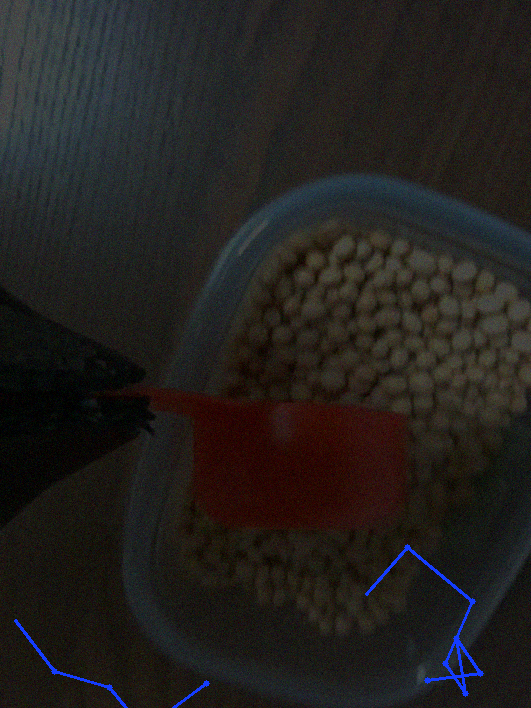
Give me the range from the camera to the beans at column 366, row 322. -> 0.145 meters
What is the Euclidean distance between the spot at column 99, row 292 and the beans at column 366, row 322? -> 0.116 meters
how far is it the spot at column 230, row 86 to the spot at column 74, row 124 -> 0.062 meters
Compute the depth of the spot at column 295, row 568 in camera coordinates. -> 0.176 meters
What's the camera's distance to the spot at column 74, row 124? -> 0.189 meters
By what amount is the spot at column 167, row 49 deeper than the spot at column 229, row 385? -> 0.039 meters
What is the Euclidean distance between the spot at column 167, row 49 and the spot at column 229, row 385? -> 0.131 meters
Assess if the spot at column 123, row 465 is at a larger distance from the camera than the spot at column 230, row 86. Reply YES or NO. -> YES
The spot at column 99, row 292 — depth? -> 0.202 meters
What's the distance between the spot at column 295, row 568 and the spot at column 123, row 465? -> 0.092 meters
